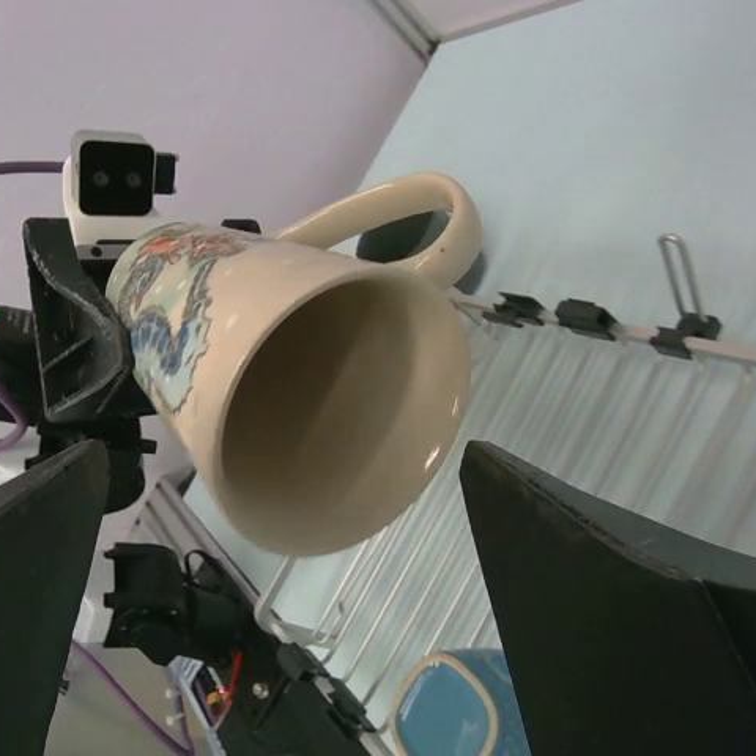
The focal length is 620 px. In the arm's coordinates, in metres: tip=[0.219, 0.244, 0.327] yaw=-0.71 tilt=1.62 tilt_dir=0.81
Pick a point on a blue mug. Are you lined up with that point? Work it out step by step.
Blue mug: pixel (459, 709)
Spot straight below the gripper: (742, 705)
Gap right in the image ≈ -0.069 m
Gap up in the image ≈ -0.015 m
Image right, in the arm's axes = (cos(yaw), sin(yaw)) = (cos(-0.71), sin(-0.71)) = (0.758, -0.652)
Image up, in the arm's axes = (-sin(yaw), cos(yaw)) = (0.652, 0.758)
Move = gap right × image right + gap up × image up = -0.069 × (0.758, -0.652) + (-0.015) × (0.652, 0.758) = (-0.062, 0.034) m
Target = tip + move = (0.219, 0.244) + (-0.062, 0.034) = (0.157, 0.278) m
Length of the move = √((-0.062)² + 0.034²) = 0.071 m
Lined up (within 0.02 m)? 0.071 ≥ 0.02, so no
